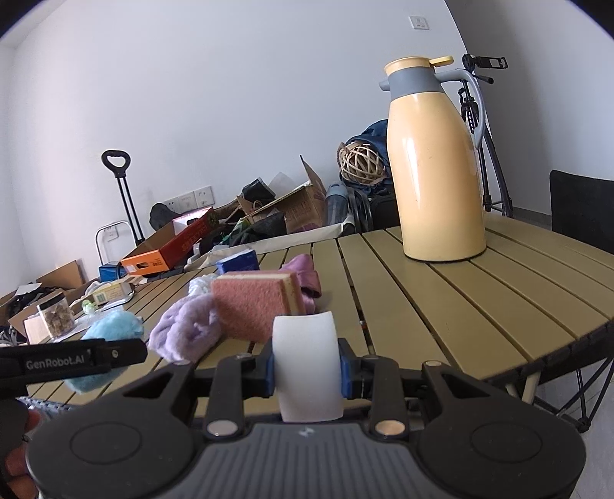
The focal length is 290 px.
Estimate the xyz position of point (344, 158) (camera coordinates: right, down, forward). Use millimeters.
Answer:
(139, -463, 1052)

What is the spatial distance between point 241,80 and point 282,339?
4.335ft

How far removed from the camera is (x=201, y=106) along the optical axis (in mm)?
1071

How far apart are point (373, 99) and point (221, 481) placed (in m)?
1.332

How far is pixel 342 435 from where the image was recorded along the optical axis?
0.176 ft

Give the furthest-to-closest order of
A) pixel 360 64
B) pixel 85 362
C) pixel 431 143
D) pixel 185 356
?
pixel 360 64 > pixel 431 143 > pixel 185 356 > pixel 85 362

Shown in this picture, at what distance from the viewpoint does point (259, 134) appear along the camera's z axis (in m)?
1.119

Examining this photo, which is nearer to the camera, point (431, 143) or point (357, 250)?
point (431, 143)

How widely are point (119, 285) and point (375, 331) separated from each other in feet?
2.242

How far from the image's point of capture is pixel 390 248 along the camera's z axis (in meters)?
0.503

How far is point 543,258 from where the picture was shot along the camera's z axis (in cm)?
30.1

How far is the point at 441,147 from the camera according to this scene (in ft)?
1.065

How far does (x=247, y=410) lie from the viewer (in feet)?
0.631

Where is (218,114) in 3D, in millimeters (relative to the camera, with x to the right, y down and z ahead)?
(-401, -726, 1085)

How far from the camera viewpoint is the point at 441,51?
0.951m

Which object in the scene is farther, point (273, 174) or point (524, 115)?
point (524, 115)

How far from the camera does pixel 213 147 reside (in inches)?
44.68

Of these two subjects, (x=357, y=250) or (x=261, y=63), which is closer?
(x=357, y=250)

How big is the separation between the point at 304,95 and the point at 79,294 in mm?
1450

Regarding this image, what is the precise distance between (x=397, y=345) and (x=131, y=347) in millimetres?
210

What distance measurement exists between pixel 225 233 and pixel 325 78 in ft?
2.711

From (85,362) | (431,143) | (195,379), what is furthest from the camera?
(431,143)

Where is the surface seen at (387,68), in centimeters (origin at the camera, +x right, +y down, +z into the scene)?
(12.0, -31.8, 33.8)
